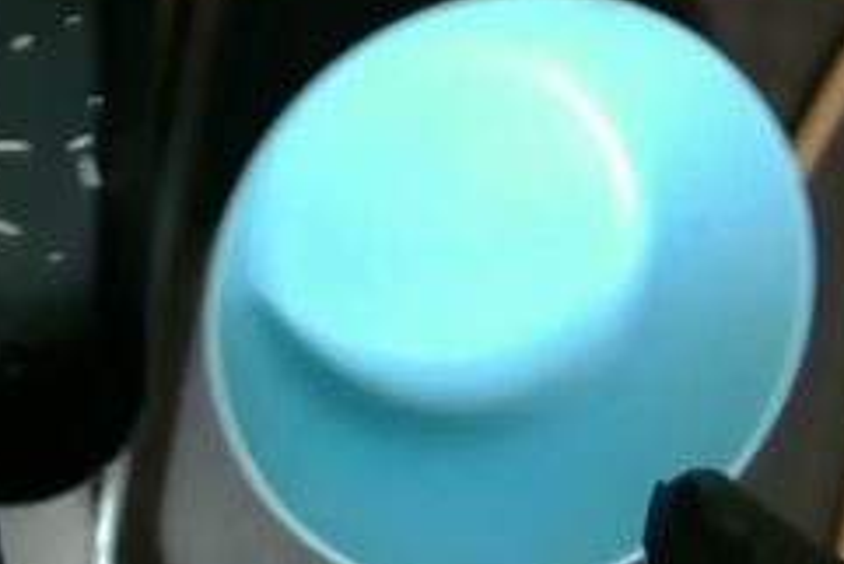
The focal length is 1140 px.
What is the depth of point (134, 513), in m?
0.254
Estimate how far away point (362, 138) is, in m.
0.249
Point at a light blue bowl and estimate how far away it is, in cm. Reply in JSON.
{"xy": [513, 267], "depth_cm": 26.2}
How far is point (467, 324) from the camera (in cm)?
26.2
